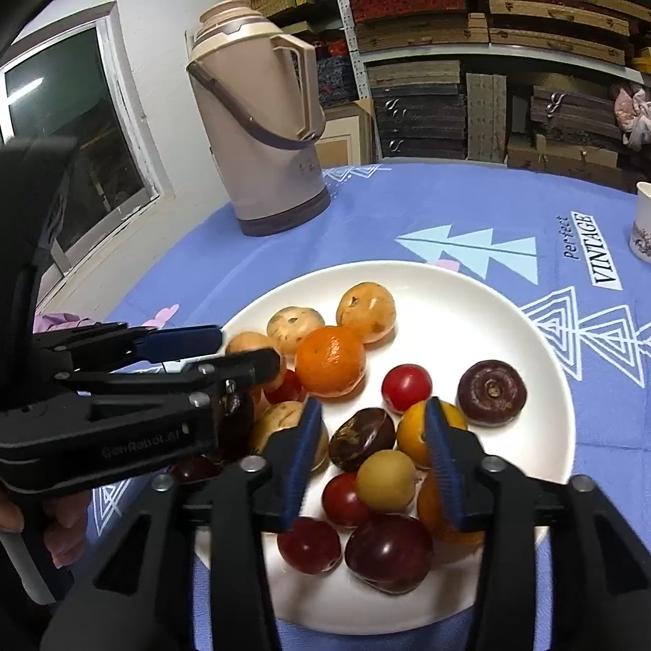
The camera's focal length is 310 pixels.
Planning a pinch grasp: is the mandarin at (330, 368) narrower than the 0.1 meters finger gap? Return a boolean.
True
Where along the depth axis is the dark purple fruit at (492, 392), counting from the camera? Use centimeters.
I'd estimate 16 centimeters.
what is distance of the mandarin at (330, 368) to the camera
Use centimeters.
Roughly 18 centimeters.
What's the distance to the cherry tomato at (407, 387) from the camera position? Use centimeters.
Close to 17 centimeters.
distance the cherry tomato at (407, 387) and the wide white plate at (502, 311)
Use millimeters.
approx 89 millimeters
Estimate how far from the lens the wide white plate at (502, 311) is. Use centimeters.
Depth: 20 centimeters.
